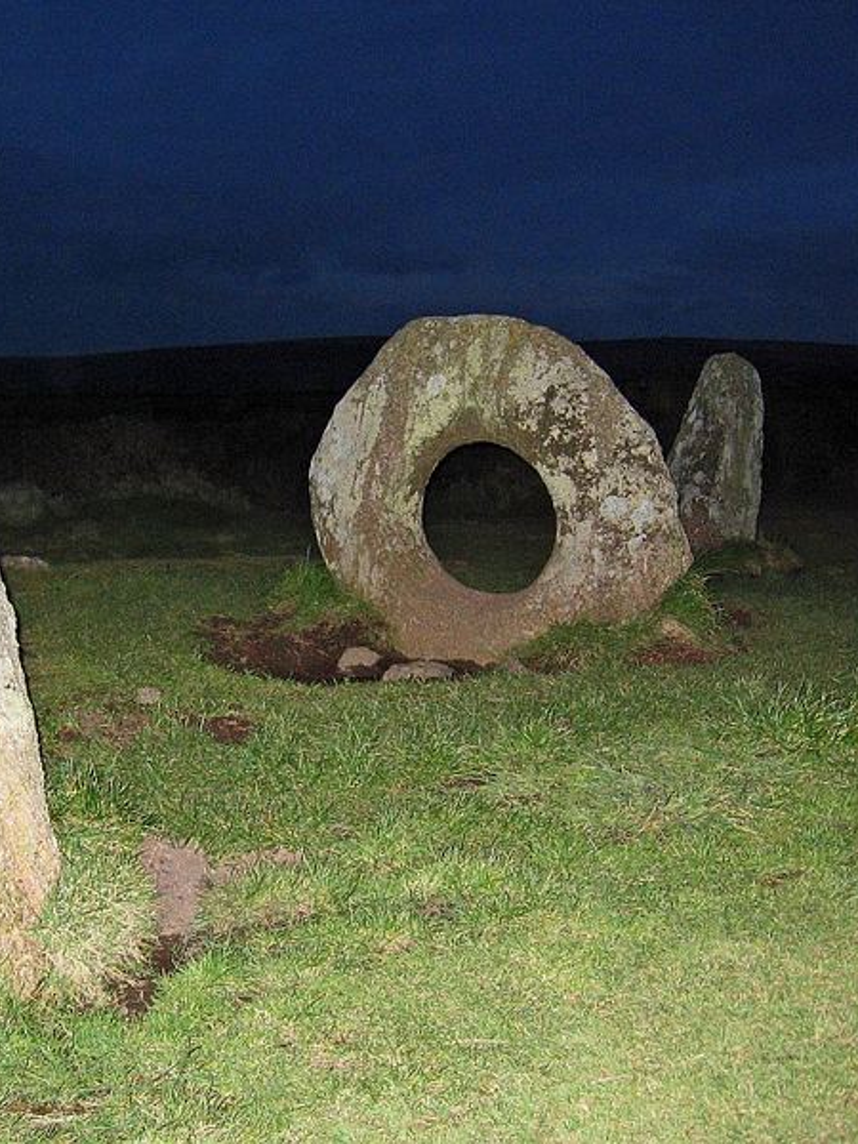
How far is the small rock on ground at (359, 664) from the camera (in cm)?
942.2
